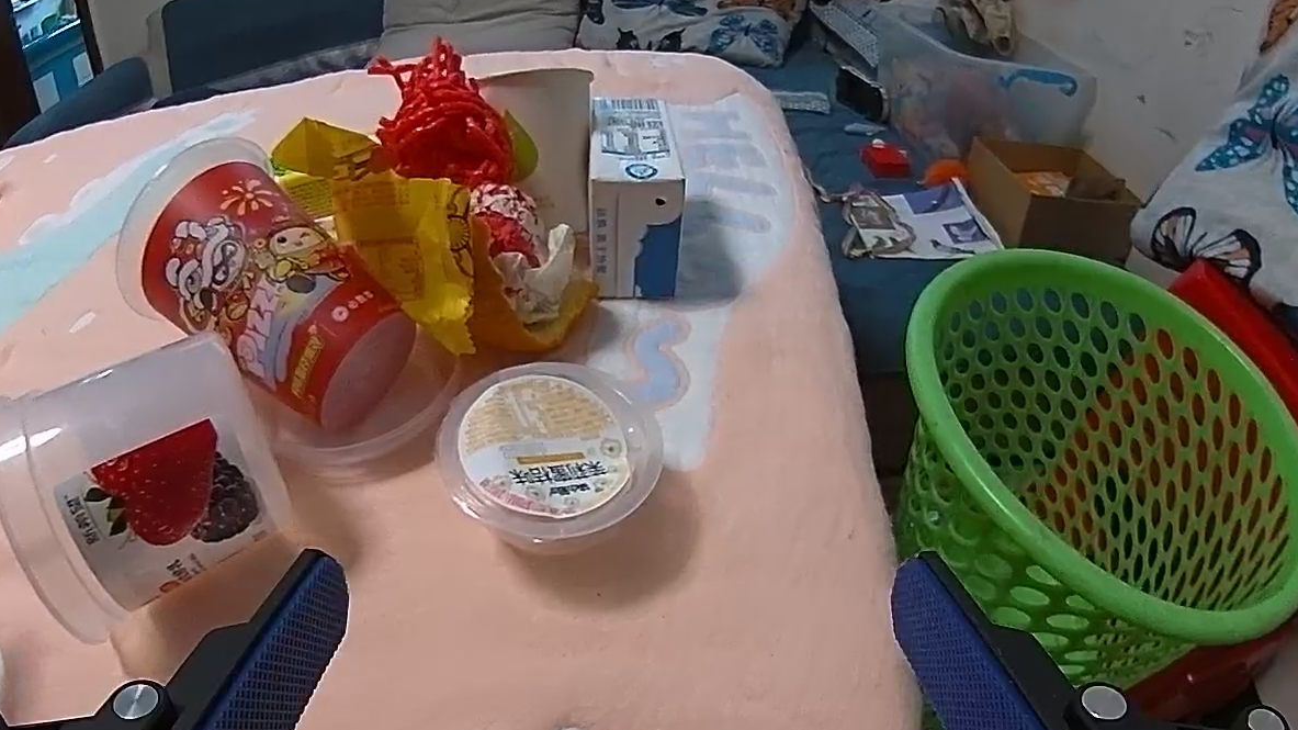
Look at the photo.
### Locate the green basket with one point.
<1108, 471>

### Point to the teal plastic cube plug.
Not found.

